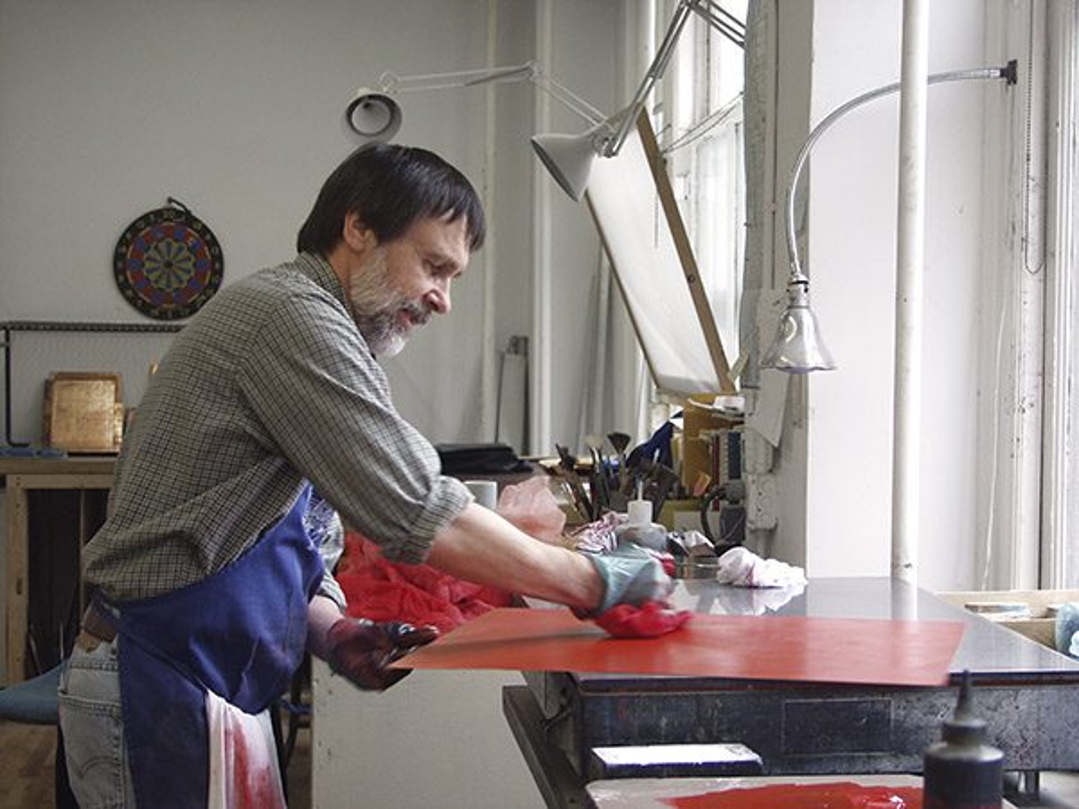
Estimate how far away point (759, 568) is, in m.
2.254
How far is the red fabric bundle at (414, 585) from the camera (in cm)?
310.4
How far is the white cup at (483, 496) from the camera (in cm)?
356.2
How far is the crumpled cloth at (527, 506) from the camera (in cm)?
342.0
